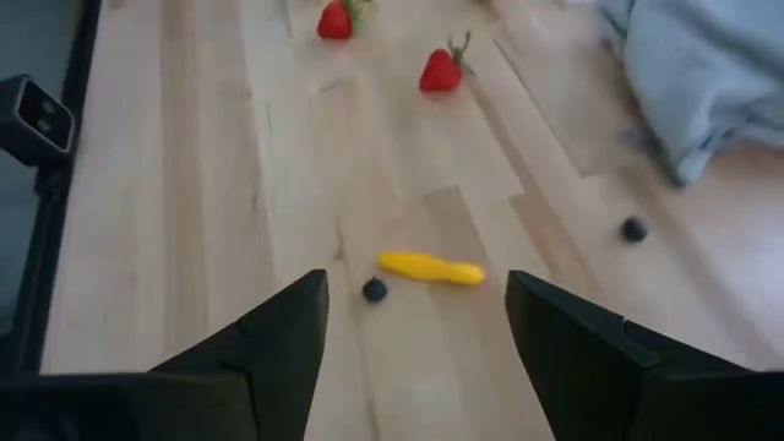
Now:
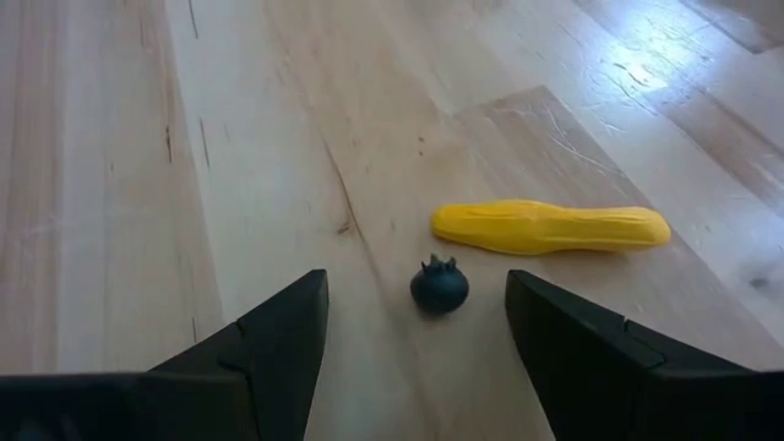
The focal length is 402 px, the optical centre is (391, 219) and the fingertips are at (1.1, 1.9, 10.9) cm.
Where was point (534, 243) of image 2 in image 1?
[424, 275]
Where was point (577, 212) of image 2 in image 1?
[445, 263]
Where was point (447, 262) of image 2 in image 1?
[380, 280]
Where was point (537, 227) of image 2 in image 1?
[426, 268]
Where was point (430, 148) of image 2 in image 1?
[389, 217]
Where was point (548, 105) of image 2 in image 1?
[456, 198]
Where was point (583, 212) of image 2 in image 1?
[448, 263]
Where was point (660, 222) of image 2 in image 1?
[478, 272]
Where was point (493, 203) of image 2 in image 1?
[408, 253]
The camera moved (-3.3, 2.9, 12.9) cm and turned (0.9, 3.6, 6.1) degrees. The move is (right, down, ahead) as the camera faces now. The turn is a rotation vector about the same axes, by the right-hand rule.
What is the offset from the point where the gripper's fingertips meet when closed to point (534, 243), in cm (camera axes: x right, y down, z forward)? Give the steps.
Match in image 1: (424, 275)
Lens distortion: small
Without the rotation = (424, 275) rotated by (-0.9, -3.6, -6.1) degrees = (405, 279)
Shift in x = 405 - 534 = -129 px
Pixels from centre = 405 - 391 = 14 px
Depth = (focal length * move right - pixels from centre * move ahead) / shift = (402 * (-3.3) - 14 * 12.9) / (-129) = (-1326.6 - 180.6) / (-129) = -1507.2 / (-129) = 11.7 cm
Right of the camera = (x - centre x) * depth / focal length = (534 - 391) * 11.7 / 402 = 4.2 cm
Down from the camera = (y - centre y) * depth / focal length = (243 - 219) * 11.7 / 402 = 0.7 cm
From the fingertips = (right, down, depth) - fingertips = (4.2, 0.7, 11.7) - (1.1, 1.9, 10.9) = (3.1, -1.2, 0.8) cm
If I closed now, would that point be between the fingertips? maybe
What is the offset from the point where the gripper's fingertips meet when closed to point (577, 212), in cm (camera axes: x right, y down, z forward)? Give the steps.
Match in image 1: (445, 263)
Lens distortion: small
Without the rotation = (445, 263) rotated by (-0.9, -3.6, -6.1) degrees = (424, 264)
Shift in x = 424 - 577 = -153 px
Pixels from centre = 424 - 391 = 33 px
Depth = (focal length * move right - pixels from centre * move ahead) / shift = (402 * (-3.3) - 33 * 12.9) / (-153) = (-1326.6 - 425.7) / (-153) = -1752.3 / (-153) = 11.5 cm
Right of the camera = (x - centre x) * depth / focal length = (577 - 391) * 11.5 / 402 = 5.3 cm
Down from the camera = (y - centre y) * depth / focal length = (212 - 219) * 11.5 / 402 = -0.2 cm
From the fingertips = (right, down, depth) - fingertips = (5.3, -0.2, 11.5) - (1.1, 1.9, 10.9) = (4.2, -2.1, 0.6) cm
If I closed now, would that point be between the fingertips? maybe
